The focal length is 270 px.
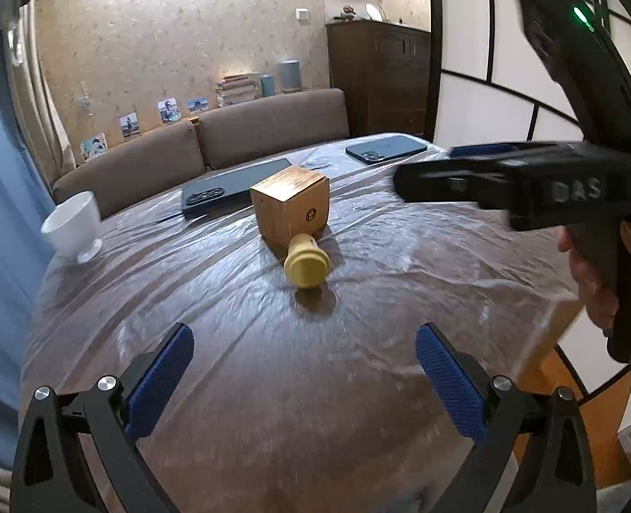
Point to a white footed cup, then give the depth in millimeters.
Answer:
[72,227], 209 millimeters

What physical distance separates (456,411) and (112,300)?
28.1cm

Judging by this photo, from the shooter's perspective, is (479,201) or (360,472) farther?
(360,472)

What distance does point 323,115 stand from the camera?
1470 millimetres

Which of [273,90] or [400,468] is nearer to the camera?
[400,468]

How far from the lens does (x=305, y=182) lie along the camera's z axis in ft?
0.752

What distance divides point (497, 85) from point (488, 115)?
0.428ft

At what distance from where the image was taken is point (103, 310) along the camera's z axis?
7.75 inches

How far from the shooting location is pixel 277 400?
5.89 inches

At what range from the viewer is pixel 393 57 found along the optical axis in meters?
1.297

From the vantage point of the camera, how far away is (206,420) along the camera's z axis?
0.137 metres

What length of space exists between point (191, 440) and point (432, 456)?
0.147m

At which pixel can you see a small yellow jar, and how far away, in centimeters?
(306, 263), 19.3 centimeters

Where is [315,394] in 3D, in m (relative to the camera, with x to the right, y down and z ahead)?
(0.001, 0.086, 0.153)

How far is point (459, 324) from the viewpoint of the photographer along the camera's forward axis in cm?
17.9

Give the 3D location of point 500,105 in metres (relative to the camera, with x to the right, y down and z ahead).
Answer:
(0.675, -0.539, 0.685)

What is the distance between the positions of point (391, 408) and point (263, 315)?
0.113 metres

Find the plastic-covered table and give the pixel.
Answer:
(261,427)

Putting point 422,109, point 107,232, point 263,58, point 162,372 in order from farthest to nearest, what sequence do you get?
point 422,109 > point 263,58 > point 107,232 > point 162,372

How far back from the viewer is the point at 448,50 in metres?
0.715

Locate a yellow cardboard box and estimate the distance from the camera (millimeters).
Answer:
(292, 206), 218 millimeters
